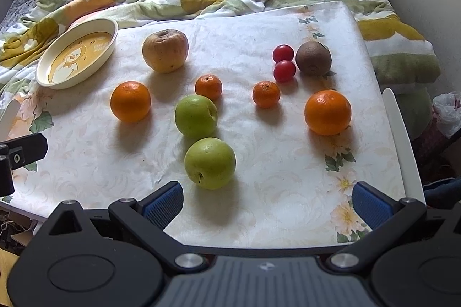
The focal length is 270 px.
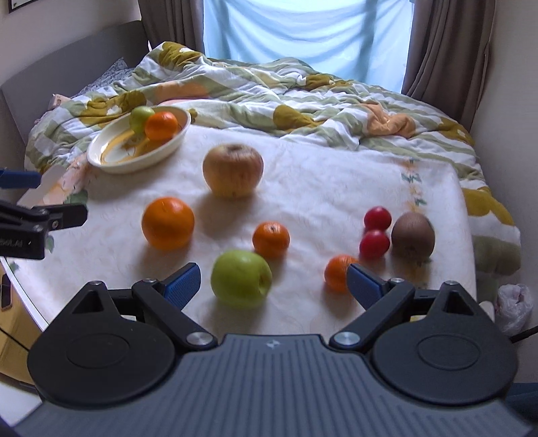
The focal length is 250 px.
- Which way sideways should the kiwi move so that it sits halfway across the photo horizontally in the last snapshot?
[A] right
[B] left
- B
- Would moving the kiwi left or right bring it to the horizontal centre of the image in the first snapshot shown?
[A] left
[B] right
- A
